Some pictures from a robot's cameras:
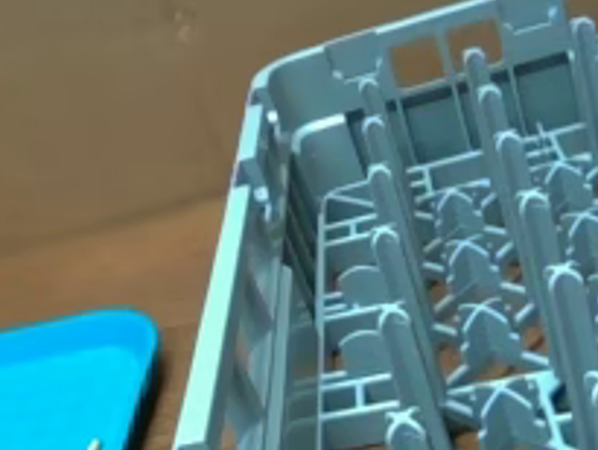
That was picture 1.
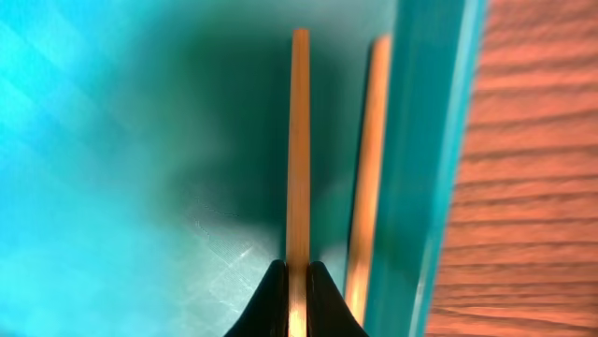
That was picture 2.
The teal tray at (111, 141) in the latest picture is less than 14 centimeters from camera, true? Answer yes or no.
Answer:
Yes.
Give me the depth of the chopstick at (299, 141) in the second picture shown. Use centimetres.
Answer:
~8.7 centimeters.
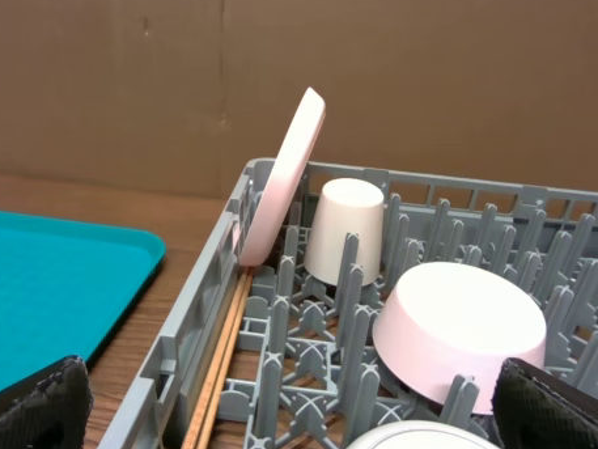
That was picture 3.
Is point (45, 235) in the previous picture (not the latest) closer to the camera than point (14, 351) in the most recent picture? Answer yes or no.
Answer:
Yes.
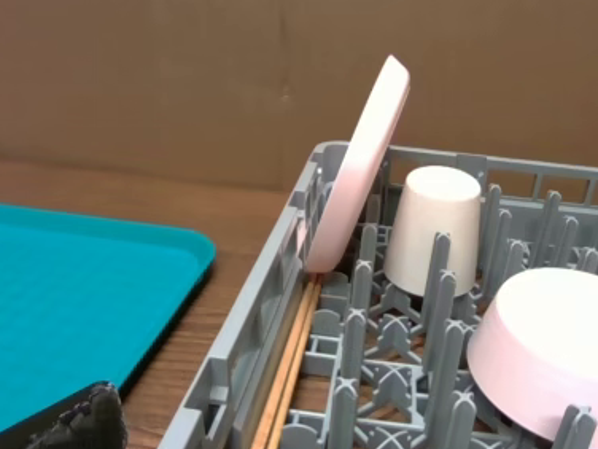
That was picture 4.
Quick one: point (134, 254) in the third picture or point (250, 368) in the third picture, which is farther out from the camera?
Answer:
Point (134, 254) in the third picture.
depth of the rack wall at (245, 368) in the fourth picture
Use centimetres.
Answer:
~25.7 centimeters.
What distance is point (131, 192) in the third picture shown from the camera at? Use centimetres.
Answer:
~63.0 centimeters.
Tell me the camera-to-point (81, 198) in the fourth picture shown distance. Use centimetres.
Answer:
~61.9 centimeters.
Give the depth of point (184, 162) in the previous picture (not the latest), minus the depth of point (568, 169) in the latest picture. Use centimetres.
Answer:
15.6 centimeters.
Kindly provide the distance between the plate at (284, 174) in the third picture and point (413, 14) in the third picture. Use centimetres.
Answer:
~32.1 centimeters.
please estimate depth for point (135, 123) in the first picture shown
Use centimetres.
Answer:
~63.6 centimeters.
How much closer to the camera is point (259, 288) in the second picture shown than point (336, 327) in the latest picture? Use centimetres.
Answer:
30.4 centimeters.
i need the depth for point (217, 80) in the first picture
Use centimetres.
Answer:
~61.7 centimeters.
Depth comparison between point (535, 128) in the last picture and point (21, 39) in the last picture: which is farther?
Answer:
Point (21, 39) in the last picture.
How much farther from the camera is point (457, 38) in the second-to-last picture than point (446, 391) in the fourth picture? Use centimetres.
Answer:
24.3 centimeters.
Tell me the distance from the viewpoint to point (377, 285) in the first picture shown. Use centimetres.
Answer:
~43.1 centimeters.
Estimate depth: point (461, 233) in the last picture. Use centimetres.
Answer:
~36.8 centimeters.
